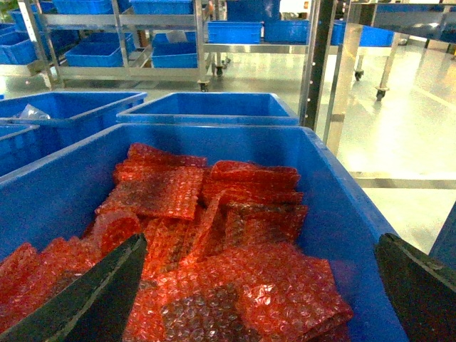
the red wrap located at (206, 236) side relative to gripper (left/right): Left
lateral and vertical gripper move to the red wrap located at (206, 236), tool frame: Left: 4.0 centimeters and down: 14.9 centimeters
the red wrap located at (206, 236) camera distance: 32.2 centimeters
